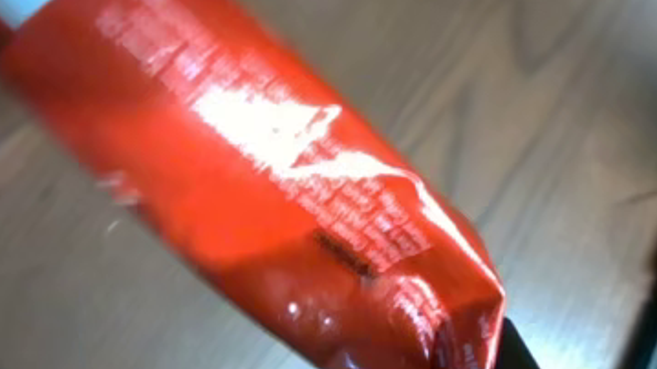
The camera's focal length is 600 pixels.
depth of the spot at <573, 114>: 0.407 meters
the spot at <458, 125> range from camera: 0.386 meters
the spot at <132, 75> / the spot at <511, 276> distance: 0.352 meters
estimated 3D distance, the spot at <573, 114> to the spot at <458, 125>: 0.094 meters
the spot at <344, 4> depth from viewpoint: 0.374 meters
the spot at <132, 75> observed depth: 0.074 meters
the spot at <463, 194> depth from viewpoint: 0.382 meters
measured depth of the spot at <59, 159>: 0.333 meters
